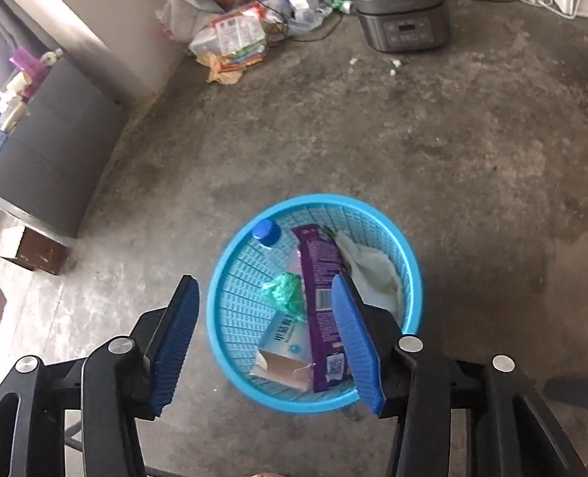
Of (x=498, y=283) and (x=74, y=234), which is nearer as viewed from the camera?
(x=498, y=283)

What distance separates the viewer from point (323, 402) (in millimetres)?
296

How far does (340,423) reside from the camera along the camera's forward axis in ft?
1.55

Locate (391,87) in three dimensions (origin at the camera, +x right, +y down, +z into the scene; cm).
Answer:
(23.6, -34.6, 67.8)

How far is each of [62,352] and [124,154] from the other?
2.402 ft

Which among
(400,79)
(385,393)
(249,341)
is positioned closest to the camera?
(385,393)

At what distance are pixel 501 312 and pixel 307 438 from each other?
378 mm

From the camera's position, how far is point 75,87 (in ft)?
2.92

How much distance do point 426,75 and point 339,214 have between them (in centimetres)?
50.3

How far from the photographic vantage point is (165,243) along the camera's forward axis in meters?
0.77

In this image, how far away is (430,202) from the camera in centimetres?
55.3

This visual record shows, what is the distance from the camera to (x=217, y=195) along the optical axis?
2.496ft

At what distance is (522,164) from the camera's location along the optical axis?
0.50m

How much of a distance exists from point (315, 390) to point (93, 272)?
82.5cm

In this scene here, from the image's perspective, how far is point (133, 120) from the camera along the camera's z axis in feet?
3.64

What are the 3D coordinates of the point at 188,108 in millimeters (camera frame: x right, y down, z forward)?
(-347, -427, 968)

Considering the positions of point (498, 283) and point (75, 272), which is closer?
point (498, 283)

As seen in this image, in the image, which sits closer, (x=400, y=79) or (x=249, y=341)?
(x=249, y=341)

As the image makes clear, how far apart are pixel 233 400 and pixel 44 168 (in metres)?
0.93

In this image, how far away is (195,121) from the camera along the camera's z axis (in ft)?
3.02

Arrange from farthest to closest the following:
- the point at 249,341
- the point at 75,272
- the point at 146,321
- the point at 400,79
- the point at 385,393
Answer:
1. the point at 75,272
2. the point at 400,79
3. the point at 249,341
4. the point at 146,321
5. the point at 385,393

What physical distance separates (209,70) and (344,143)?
0.66 metres

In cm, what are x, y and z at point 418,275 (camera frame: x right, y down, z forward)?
(12.7, 3.9, 31.2)
